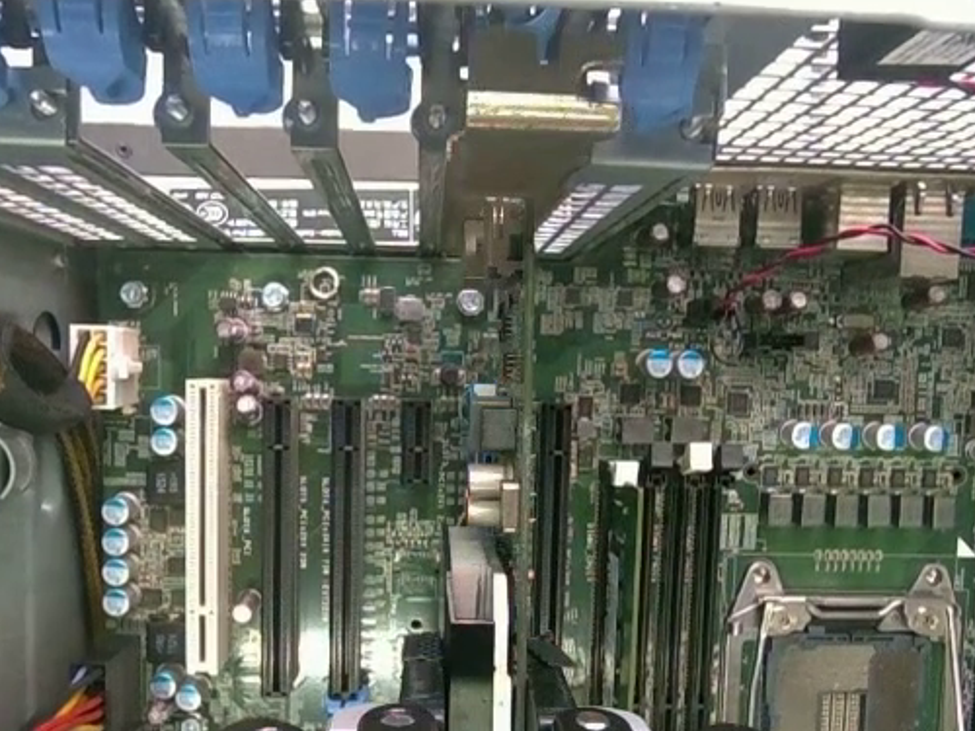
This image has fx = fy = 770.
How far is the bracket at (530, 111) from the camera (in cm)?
11.7
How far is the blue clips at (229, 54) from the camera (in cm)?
10.7
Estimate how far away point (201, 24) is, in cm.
10.4
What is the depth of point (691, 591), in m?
0.237
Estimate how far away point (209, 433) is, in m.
0.220
